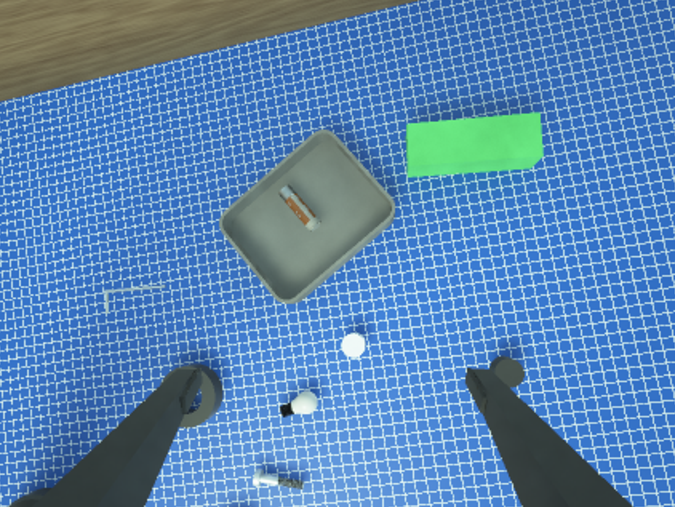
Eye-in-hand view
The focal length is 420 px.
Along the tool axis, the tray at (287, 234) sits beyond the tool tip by 0.28 m.
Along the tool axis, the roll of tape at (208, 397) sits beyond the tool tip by 0.21 m.
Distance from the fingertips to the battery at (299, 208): 0.28 m.
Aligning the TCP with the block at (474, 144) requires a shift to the right.
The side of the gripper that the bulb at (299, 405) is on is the left.
